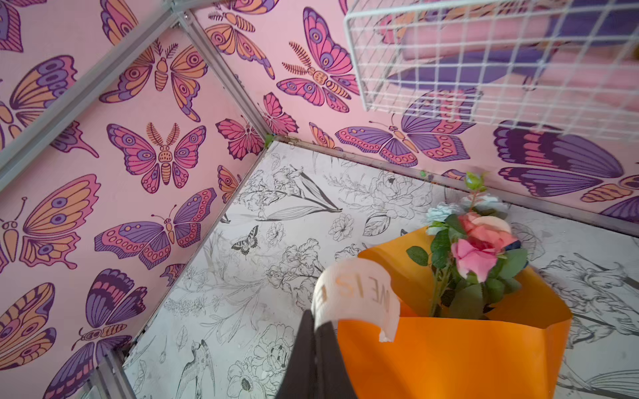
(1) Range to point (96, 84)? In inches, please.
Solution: It's about 16.7 inches away.
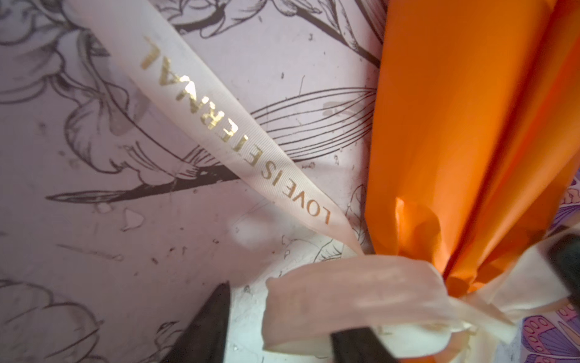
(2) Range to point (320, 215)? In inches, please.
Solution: It's about 5.1 inches away.
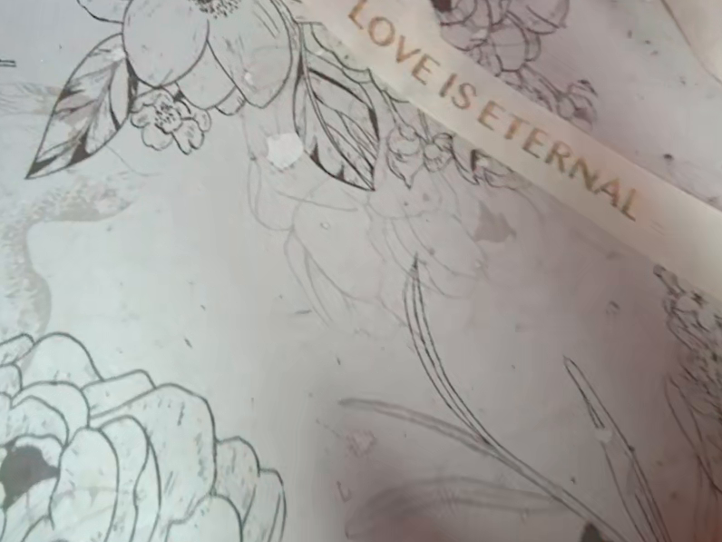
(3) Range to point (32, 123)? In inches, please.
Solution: It's about 7.4 inches away.
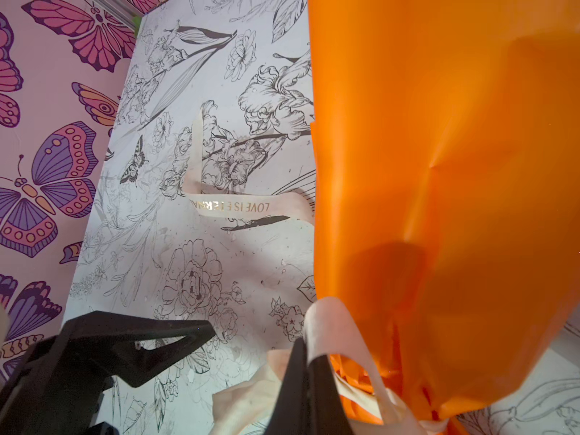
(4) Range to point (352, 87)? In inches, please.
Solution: It's about 3.9 inches away.
